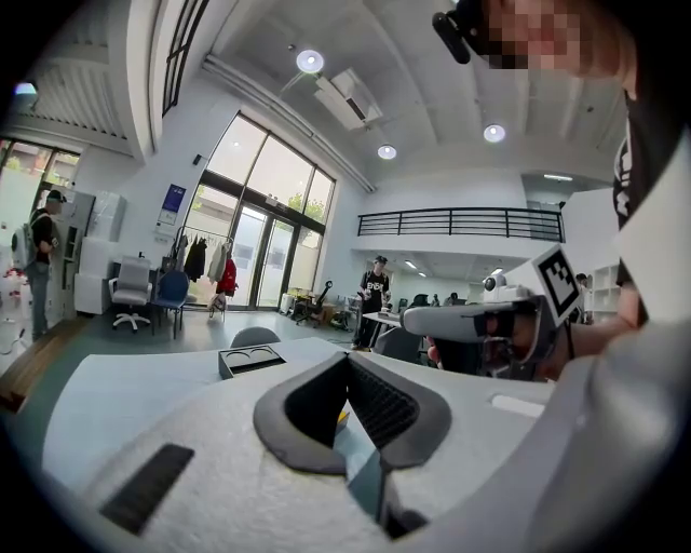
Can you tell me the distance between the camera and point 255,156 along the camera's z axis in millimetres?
3139

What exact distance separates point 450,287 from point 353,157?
7269mm

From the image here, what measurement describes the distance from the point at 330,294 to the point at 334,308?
2.851ft

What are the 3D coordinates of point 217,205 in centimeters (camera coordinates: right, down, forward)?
(-265.4, -136.9, 272.4)

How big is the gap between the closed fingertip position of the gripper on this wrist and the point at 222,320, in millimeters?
3555

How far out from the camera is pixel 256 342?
0.788 meters

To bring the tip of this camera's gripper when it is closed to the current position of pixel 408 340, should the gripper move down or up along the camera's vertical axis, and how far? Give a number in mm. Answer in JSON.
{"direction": "down", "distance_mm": 595}

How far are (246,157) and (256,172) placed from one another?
43.4cm

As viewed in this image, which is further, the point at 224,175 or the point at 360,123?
the point at 360,123

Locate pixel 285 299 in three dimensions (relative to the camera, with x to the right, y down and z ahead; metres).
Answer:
(-1.541, 0.721, 3.997)

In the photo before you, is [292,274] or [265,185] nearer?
[265,185]

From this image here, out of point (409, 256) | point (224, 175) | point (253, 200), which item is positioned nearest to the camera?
point (224, 175)

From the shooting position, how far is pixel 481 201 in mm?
3662

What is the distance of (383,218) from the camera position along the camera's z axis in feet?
18.000

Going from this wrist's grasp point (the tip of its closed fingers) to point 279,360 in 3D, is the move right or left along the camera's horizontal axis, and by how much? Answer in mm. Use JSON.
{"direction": "left", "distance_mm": 259}

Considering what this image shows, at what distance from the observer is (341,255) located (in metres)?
5.473

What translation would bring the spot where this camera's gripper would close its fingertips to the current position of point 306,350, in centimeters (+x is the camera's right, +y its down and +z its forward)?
(-22.6, 38.3, 72.4)

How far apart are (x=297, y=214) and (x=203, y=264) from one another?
2.708 m

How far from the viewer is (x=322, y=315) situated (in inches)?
160.81

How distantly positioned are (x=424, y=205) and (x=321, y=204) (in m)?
3.330

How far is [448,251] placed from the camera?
13.064ft

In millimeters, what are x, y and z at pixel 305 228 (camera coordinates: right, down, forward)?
(-1193, -1273, 4612)

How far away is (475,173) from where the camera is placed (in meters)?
3.791

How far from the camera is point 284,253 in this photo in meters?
4.201

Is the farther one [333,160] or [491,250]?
[333,160]

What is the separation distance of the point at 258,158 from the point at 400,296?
8.416 m

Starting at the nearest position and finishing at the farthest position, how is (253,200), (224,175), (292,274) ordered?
(224,175) → (253,200) → (292,274)
